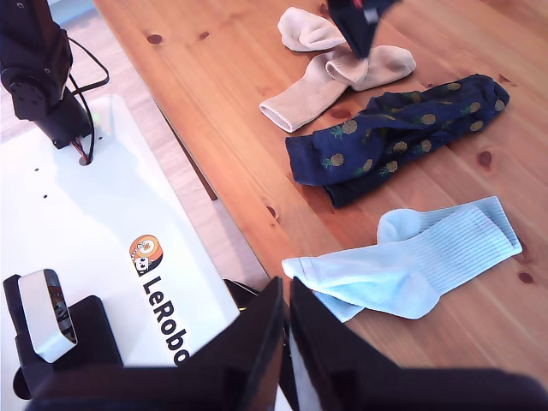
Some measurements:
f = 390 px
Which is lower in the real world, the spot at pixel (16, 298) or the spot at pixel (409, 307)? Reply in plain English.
Of the spot at pixel (16, 298) and the spot at pixel (409, 307), the spot at pixel (409, 307) is lower.

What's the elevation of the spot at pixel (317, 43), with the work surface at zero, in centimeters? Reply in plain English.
Relative to the work surface, the height of the spot at pixel (317, 43) is 4.0 centimeters.

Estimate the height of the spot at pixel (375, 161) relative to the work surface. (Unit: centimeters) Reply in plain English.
Measured up from the work surface, the spot at pixel (375, 161) is at 3.3 centimeters.

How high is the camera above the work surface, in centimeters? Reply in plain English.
The lens's height over the work surface is 41.0 centimeters.

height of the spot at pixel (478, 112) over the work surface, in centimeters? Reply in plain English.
Relative to the work surface, the height of the spot at pixel (478, 112) is 2.4 centimeters.

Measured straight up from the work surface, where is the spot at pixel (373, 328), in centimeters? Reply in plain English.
The spot at pixel (373, 328) is 0.0 centimeters above the work surface.

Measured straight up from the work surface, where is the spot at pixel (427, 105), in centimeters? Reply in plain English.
The spot at pixel (427, 105) is 4.1 centimeters above the work surface.

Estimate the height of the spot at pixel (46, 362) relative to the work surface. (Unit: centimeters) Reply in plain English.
The spot at pixel (46, 362) is 10.9 centimeters above the work surface.

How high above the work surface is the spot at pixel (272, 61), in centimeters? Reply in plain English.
Relative to the work surface, the height of the spot at pixel (272, 61) is 0.0 centimeters.

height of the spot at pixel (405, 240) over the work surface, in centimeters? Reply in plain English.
Measured up from the work surface, the spot at pixel (405, 240) is at 1.8 centimeters.

